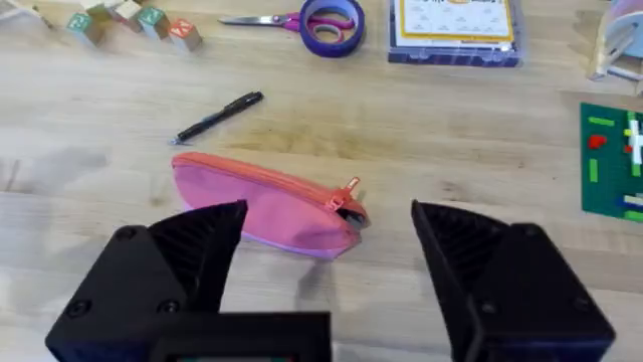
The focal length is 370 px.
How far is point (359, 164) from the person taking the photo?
48.9cm

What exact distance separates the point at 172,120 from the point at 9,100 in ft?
0.808

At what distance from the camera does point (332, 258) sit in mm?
446

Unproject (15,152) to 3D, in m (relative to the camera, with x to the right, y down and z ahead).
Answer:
(-0.424, -0.032, 0.502)

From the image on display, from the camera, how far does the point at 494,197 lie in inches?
18.57

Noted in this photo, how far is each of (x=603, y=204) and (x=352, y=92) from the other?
35.6 centimetres

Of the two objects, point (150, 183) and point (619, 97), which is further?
point (619, 97)

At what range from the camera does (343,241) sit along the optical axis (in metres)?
0.415

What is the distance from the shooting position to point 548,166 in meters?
0.486

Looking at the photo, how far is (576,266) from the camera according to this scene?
0.440 metres

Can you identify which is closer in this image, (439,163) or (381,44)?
(439,163)

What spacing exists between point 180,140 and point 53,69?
245 millimetres

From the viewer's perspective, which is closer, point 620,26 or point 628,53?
point 620,26

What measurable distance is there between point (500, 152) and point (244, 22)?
42.2 cm

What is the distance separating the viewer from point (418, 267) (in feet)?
1.448

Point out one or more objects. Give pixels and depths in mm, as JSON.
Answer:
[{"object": "bag", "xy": [266, 206], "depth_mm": 402}, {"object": "green baseplate", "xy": [613, 161], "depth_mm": 481}]

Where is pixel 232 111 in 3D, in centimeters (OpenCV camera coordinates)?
(-13.0, -9.0, 51.3)

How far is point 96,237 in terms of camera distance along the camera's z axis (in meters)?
0.458
